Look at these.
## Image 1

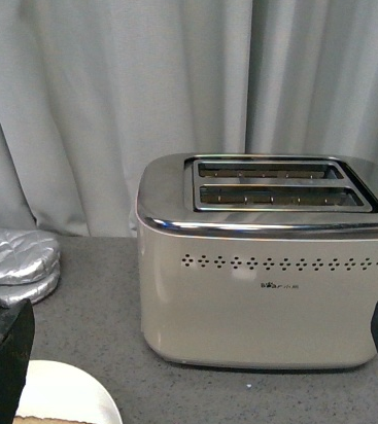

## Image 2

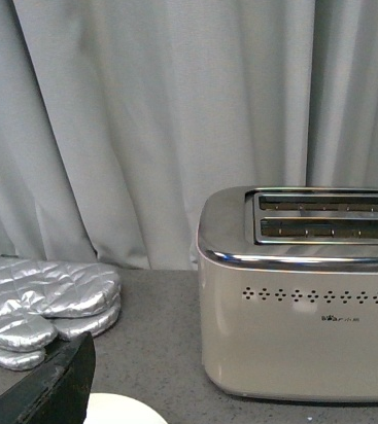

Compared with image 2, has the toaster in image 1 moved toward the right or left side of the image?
left
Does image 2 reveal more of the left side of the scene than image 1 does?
yes
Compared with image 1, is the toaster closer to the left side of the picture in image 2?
no
